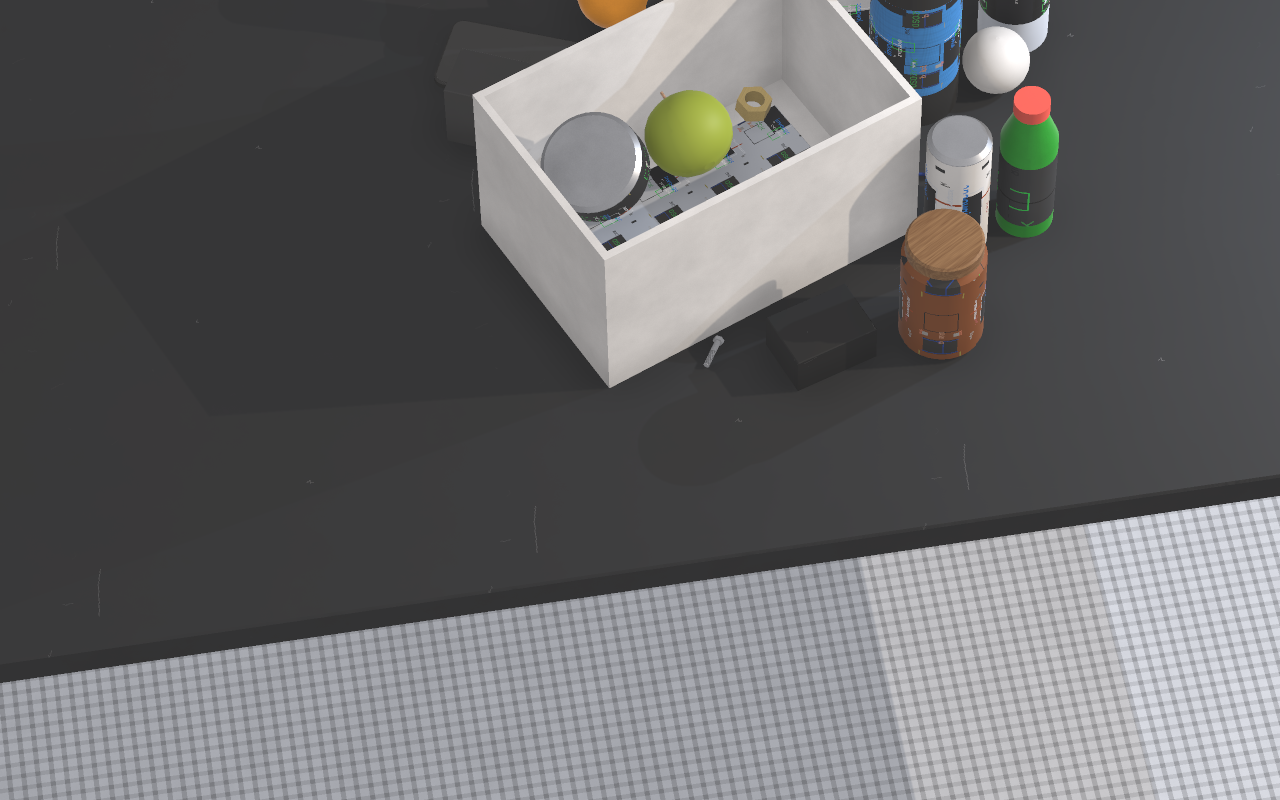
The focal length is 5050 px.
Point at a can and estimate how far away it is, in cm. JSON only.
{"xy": [597, 165], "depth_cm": 407.0}
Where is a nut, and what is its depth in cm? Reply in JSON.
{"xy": [756, 97], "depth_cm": 416.1}
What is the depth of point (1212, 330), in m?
4.117
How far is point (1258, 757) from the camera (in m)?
4.654
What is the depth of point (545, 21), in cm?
432.2
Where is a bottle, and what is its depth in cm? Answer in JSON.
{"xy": [1027, 165], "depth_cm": 409.9}
